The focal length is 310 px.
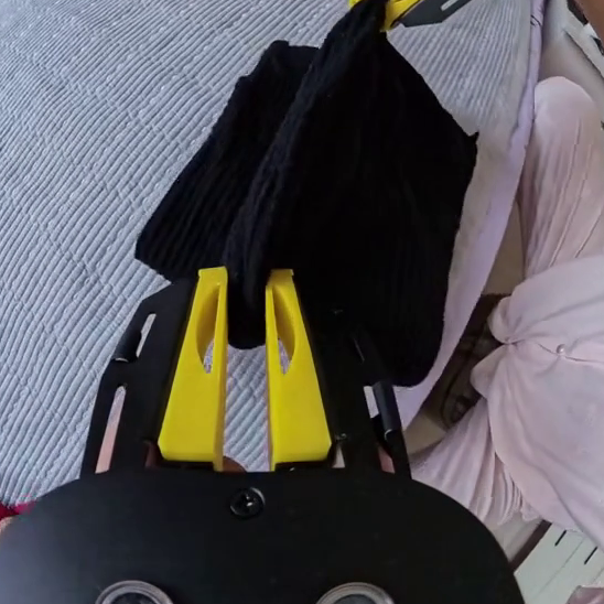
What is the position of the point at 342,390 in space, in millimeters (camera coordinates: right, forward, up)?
(11, 80, -23)

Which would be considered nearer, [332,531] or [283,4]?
[332,531]

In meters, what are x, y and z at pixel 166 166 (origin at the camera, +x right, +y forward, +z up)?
(-0.113, 0.229, 0.113)

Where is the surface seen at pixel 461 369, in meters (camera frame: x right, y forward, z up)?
(0.305, 0.555, -0.134)

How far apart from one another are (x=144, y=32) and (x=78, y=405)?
382mm

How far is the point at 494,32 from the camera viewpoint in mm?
312

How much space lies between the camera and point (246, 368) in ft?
0.790

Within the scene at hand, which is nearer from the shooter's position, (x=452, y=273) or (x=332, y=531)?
(x=332, y=531)

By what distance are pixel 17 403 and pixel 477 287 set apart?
47.0cm

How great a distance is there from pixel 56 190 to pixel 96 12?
9.60 inches

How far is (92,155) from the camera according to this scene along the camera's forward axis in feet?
0.705

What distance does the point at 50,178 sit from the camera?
0.208 metres

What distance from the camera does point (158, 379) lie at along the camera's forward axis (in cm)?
7.4

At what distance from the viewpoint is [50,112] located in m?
0.201

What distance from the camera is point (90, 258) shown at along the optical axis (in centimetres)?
21.7

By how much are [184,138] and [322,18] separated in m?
0.221

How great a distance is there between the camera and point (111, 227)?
0.220 meters

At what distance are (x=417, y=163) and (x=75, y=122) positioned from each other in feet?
1.053

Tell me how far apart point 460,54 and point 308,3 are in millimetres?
205

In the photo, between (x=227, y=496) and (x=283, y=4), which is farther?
(x=283, y=4)

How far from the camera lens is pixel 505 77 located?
0.313 metres
